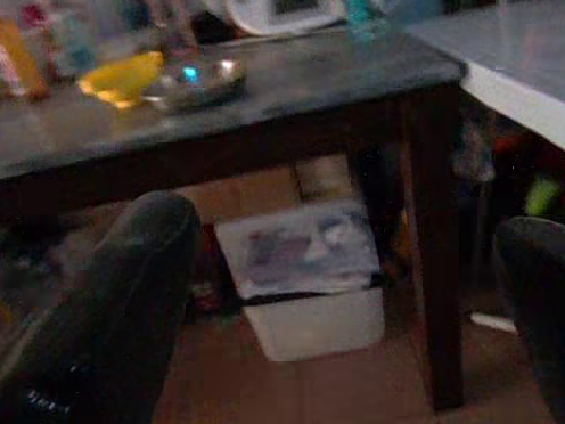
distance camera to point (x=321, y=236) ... 1.060 m.
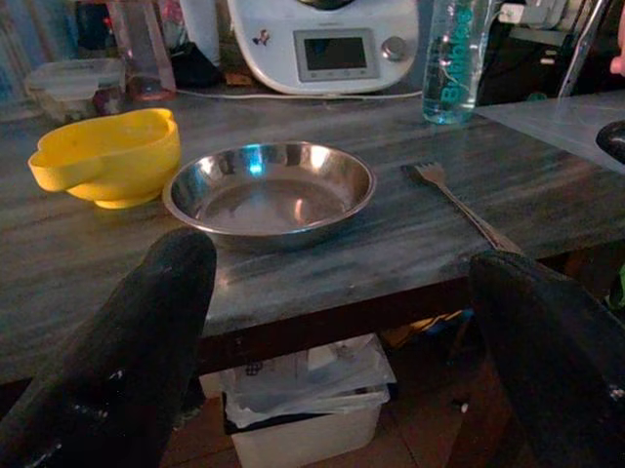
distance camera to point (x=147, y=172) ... 0.301 m.
